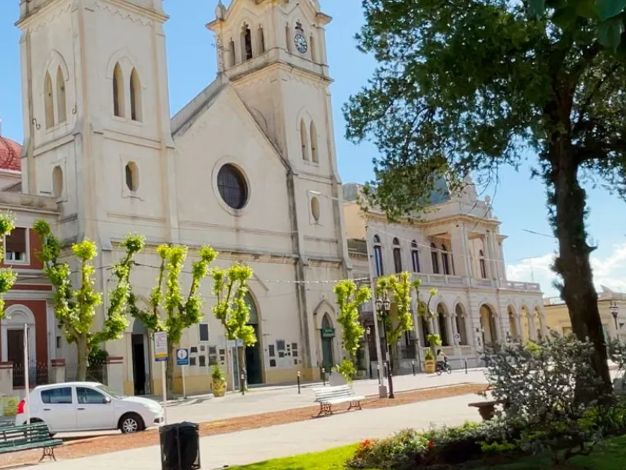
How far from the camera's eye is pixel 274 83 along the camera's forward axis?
4979cm

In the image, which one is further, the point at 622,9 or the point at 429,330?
the point at 429,330

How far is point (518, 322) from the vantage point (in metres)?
67.7

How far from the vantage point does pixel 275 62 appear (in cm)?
4978

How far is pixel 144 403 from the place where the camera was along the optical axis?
2180 cm

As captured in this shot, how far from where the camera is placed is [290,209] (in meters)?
47.9

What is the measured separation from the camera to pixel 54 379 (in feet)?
103

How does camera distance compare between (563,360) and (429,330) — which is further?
(429,330)

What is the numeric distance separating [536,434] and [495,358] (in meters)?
1.08

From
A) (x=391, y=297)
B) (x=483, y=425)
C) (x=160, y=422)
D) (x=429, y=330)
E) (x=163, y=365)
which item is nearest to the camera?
(x=483, y=425)

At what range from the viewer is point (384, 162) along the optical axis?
55.3ft

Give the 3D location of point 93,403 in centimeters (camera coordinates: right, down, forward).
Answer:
(-601, 460, 2136)

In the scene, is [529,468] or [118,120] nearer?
[529,468]

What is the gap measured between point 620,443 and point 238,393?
29.3m

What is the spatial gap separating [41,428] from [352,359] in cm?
3105

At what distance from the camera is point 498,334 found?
6468 cm

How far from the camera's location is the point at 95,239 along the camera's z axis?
3590 centimetres

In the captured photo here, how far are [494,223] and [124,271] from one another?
1580 inches

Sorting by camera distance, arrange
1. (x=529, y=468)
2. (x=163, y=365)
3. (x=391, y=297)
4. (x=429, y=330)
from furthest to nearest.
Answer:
1. (x=429, y=330)
2. (x=391, y=297)
3. (x=163, y=365)
4. (x=529, y=468)

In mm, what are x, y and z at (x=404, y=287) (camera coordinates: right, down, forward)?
(5456, 3125, 48127)

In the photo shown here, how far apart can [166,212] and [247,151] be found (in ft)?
27.1

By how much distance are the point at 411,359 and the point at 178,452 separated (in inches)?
1816

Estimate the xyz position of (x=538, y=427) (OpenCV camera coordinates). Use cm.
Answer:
(270, 231, 969)
